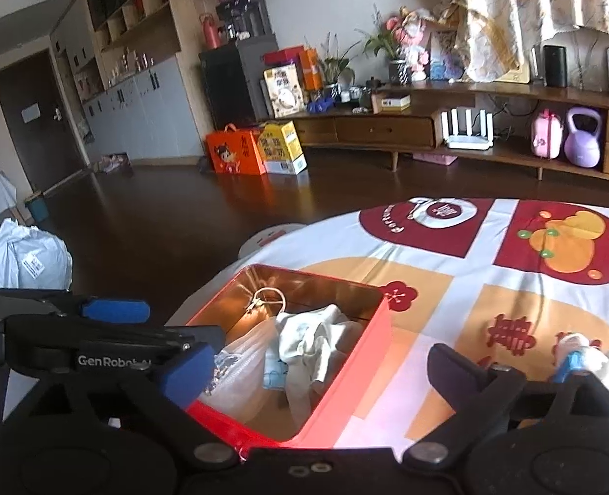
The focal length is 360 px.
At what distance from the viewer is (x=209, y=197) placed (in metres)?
2.27

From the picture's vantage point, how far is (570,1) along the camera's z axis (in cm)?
99.5

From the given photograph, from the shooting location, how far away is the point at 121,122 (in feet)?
11.37

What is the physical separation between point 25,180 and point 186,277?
10.290ft

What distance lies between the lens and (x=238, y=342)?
1.208 ft

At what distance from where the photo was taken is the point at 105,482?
0.04 metres

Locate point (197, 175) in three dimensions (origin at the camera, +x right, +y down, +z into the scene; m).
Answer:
(-0.842, -0.565, 2.740)

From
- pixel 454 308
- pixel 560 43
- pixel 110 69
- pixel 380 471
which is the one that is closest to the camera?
pixel 380 471

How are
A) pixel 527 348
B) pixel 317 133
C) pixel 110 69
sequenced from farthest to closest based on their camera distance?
pixel 110 69 > pixel 317 133 > pixel 527 348

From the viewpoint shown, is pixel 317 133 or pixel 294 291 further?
pixel 317 133

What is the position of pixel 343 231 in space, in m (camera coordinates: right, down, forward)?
(0.061, -0.025, 0.571)

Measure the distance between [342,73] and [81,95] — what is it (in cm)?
379.1

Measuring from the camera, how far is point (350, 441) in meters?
0.28

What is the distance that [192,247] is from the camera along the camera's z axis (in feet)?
5.86

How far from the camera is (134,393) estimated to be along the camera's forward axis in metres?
0.07

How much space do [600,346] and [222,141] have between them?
7.965 ft

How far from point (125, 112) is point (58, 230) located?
141.1 cm

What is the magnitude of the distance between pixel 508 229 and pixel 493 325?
19.7 centimetres

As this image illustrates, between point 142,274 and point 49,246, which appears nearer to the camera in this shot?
point 49,246

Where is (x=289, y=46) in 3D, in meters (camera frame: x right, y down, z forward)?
(-0.115, -1.358, 2.206)

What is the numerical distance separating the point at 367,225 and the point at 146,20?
313.0cm

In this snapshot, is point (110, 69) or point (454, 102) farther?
point (110, 69)

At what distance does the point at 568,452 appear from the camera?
0.144 ft
